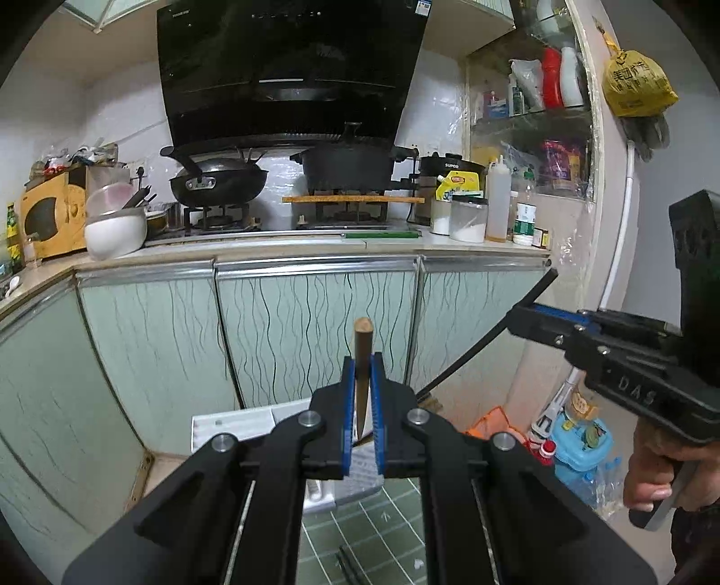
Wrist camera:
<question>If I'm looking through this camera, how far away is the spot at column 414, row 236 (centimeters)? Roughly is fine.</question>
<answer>67 centimeters</answer>
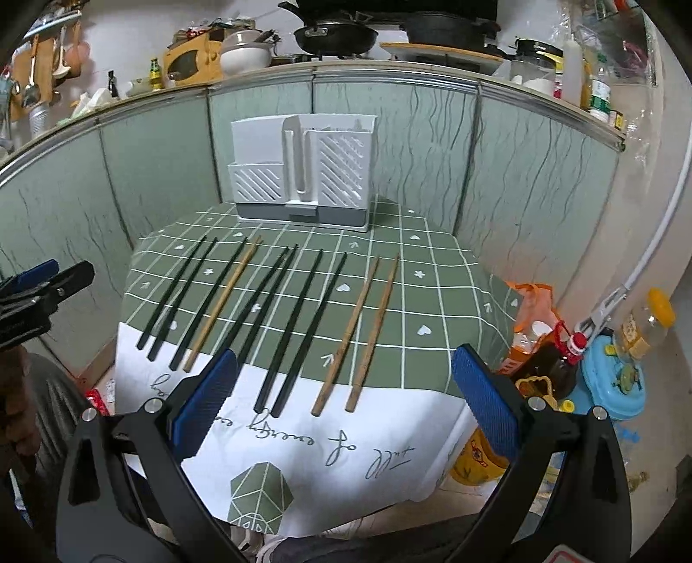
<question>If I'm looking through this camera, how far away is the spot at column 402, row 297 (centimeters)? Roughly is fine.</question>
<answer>32 centimeters</answer>
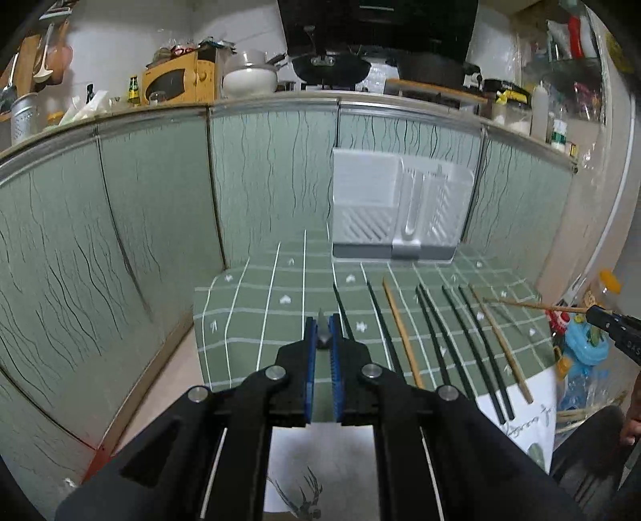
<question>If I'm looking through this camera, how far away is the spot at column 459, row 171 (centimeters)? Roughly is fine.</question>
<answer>38 centimeters</answer>
